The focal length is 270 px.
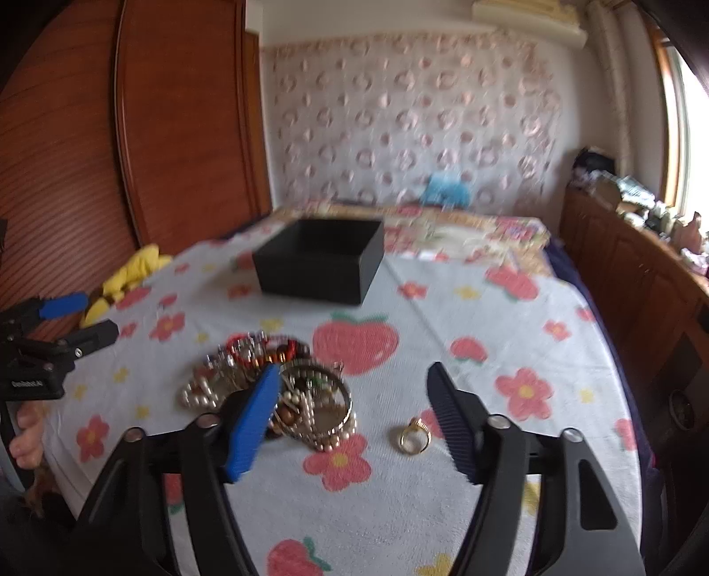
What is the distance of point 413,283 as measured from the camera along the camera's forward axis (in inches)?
12.68

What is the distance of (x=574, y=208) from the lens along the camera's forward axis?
1403 mm

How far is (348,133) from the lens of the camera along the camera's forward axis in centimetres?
184.7

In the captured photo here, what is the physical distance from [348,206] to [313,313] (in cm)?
131.0

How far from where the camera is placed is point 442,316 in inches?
10.60

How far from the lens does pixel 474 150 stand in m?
1.660

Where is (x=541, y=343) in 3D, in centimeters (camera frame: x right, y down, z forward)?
(18.8, 4.5, 22.3)

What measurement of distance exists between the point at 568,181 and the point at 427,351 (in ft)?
7.320

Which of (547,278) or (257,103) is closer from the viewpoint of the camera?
(547,278)

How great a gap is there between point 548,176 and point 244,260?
2.160 meters

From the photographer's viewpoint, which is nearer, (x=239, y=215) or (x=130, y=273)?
(x=130, y=273)

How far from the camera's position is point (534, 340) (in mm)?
228

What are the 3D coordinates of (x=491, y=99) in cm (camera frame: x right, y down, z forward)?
(98.6, -141.7, 137.2)

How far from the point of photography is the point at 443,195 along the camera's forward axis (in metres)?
1.861

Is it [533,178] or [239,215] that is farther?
[533,178]

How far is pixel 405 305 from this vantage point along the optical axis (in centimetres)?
29.0

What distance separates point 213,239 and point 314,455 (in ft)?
3.942

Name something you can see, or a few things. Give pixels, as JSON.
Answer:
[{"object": "gold ring", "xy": [415, 437]}]
